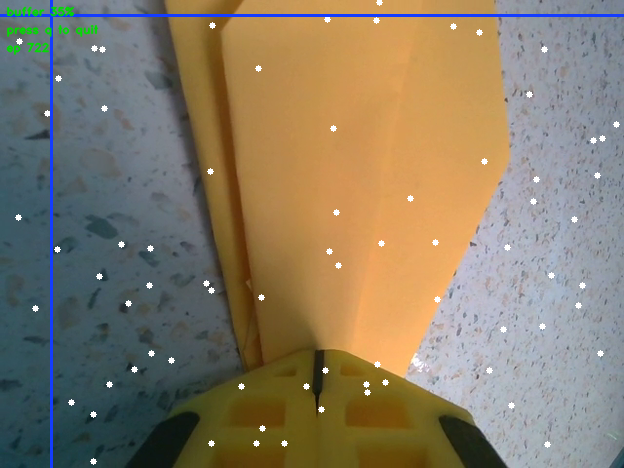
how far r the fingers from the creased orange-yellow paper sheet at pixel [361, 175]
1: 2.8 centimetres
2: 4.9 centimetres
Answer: 2
